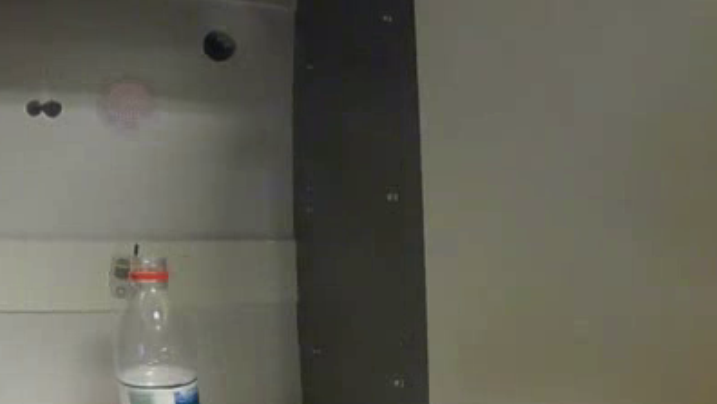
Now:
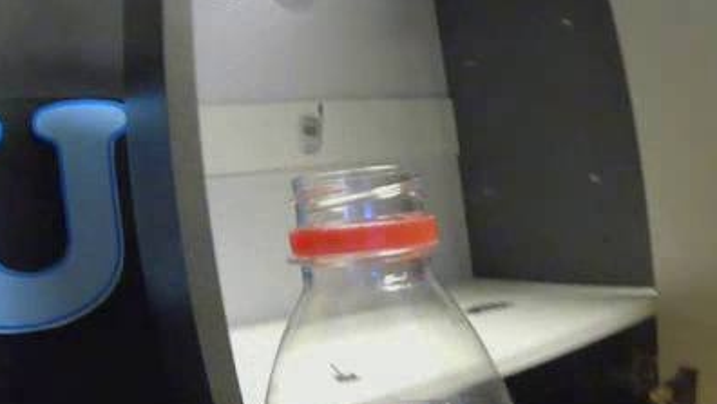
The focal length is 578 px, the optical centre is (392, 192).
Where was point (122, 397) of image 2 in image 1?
out of view
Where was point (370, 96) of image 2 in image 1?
[195, 236]
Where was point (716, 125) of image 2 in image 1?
[508, 374]
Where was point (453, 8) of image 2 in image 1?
[301, 133]
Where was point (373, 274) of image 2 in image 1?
moved
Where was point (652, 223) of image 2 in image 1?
out of view
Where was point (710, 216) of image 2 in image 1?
out of view
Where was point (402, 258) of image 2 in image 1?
moved
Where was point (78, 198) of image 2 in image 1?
out of view
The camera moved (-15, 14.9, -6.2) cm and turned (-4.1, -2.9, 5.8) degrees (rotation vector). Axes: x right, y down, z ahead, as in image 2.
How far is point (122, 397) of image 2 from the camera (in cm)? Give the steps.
In image 1: out of view, so can't triangulate
Estimated depth ≈ 62.2 cm
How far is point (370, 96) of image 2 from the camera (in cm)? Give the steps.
In image 1: (195, 236)
Lens distortion: too large to triangulate
Estimated depth ≈ 65.3 cm
